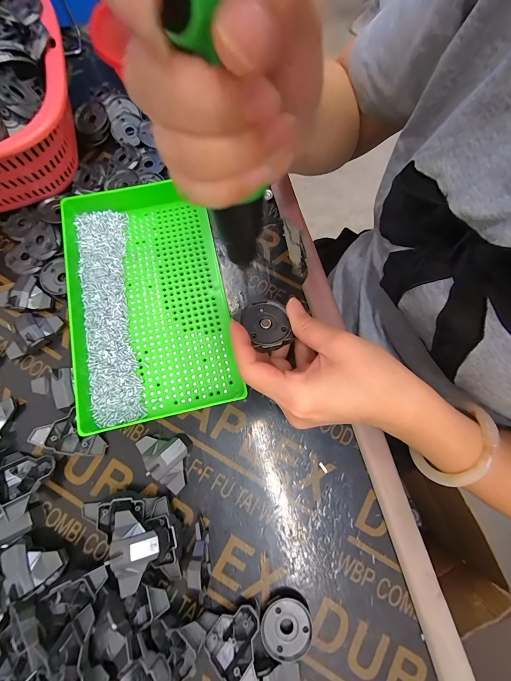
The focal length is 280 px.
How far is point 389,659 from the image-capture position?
0.235 metres

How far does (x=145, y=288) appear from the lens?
299 mm

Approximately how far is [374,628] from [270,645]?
91 mm

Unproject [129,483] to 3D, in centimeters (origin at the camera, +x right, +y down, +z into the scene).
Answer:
(-11.9, 13.5, 26.4)

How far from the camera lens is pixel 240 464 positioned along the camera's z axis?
0.887ft

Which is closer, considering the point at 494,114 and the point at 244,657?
the point at 494,114

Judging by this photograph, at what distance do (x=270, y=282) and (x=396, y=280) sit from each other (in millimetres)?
129

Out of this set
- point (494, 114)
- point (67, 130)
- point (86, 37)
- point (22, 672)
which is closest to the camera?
point (494, 114)

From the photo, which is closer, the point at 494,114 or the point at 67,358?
the point at 494,114

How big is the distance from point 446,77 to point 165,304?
291mm

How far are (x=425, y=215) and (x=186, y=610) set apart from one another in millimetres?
383

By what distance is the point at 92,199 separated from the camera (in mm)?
298

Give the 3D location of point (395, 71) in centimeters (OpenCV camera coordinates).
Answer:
(11.6, -22.4, 23.3)

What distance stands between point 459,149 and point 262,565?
0.369 metres

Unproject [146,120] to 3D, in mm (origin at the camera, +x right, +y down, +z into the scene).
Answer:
(-135, -272, 346)

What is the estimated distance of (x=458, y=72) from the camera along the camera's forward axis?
0.196m

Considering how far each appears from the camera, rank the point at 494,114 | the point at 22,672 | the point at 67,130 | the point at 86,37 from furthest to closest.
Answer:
1. the point at 86,37
2. the point at 67,130
3. the point at 22,672
4. the point at 494,114

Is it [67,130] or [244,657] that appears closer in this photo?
[244,657]

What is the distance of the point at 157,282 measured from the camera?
301 mm

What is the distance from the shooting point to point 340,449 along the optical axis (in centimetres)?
27.5

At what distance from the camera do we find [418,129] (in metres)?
0.235

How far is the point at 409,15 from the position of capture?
0.213 metres

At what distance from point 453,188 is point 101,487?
1.265 ft
